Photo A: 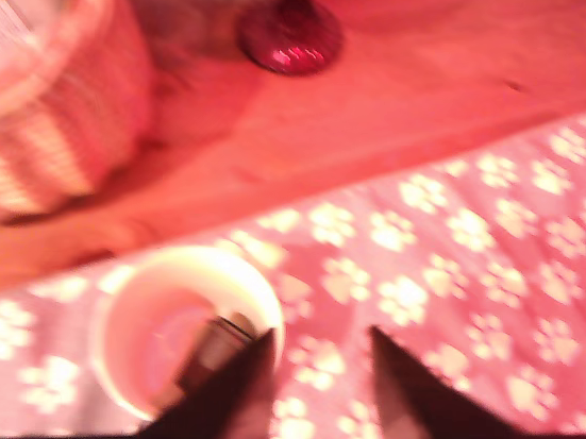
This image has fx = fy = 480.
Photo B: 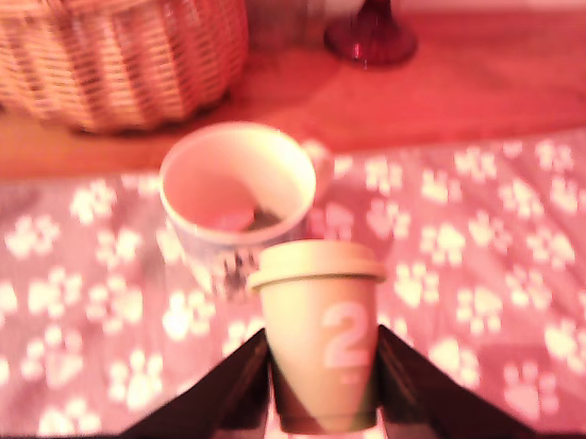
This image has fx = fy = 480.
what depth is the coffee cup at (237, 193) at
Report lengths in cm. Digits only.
31.7
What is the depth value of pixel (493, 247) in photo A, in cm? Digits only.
34.6
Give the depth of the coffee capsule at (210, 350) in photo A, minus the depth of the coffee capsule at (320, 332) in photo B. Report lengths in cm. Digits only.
15.8
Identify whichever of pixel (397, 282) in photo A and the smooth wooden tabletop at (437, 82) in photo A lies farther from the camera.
smooth wooden tabletop at (437, 82) in photo A
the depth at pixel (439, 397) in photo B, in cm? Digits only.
8.7
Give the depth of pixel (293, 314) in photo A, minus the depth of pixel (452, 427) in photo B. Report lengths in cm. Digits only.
23.1
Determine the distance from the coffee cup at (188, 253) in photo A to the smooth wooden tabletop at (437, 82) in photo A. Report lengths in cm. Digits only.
28.7
